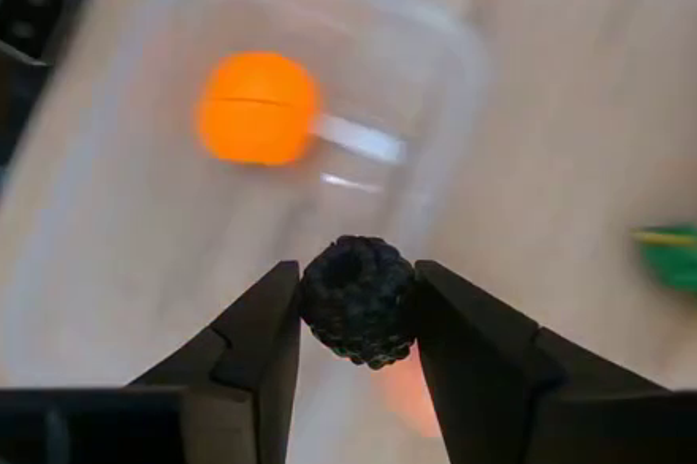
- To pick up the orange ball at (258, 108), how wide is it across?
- 5.0 centimetres
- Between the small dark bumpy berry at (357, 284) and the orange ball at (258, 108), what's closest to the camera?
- the small dark bumpy berry
